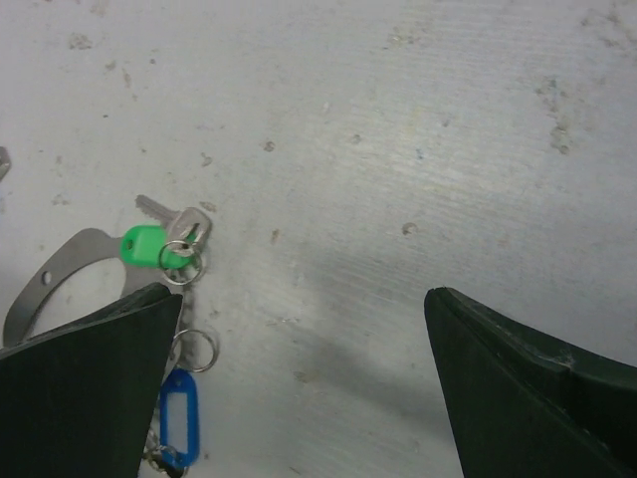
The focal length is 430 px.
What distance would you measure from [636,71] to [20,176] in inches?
13.29

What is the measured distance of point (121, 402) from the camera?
0.10m

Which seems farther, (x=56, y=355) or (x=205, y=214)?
(x=205, y=214)

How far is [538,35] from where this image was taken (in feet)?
0.54

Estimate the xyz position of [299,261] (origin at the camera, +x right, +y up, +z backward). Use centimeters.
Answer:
(-0.9, -1.0, -19.9)

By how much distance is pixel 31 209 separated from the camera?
276 mm

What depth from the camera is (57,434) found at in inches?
2.99

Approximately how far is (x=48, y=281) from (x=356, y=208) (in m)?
0.21

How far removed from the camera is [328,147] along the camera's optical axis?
195 millimetres

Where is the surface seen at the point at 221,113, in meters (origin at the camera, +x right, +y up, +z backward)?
(-0.050, 0.064, -0.219)

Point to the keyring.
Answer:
(54, 279)

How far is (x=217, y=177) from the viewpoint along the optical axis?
0.22 m

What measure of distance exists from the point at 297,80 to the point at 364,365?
5.26 inches

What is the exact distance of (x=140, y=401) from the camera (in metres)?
0.11

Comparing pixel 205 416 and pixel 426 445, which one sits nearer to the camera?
pixel 426 445

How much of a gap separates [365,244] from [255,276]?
57 millimetres

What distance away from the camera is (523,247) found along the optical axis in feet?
0.54

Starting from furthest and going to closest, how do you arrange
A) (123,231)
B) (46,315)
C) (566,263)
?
(46,315) > (123,231) > (566,263)
